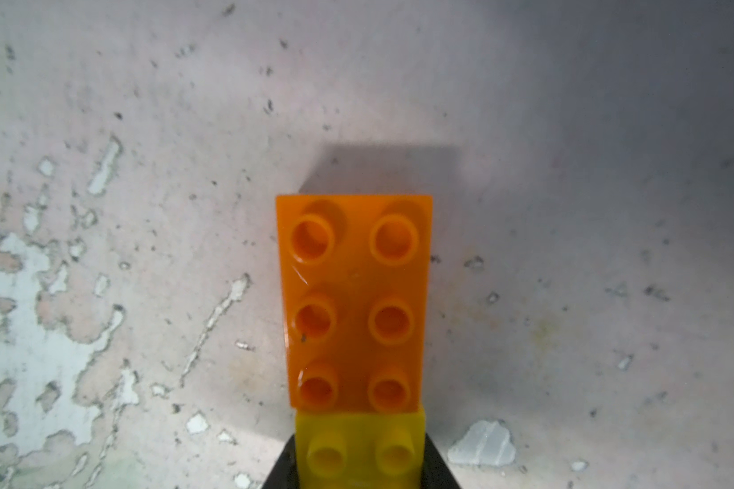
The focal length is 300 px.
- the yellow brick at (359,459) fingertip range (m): 0.022
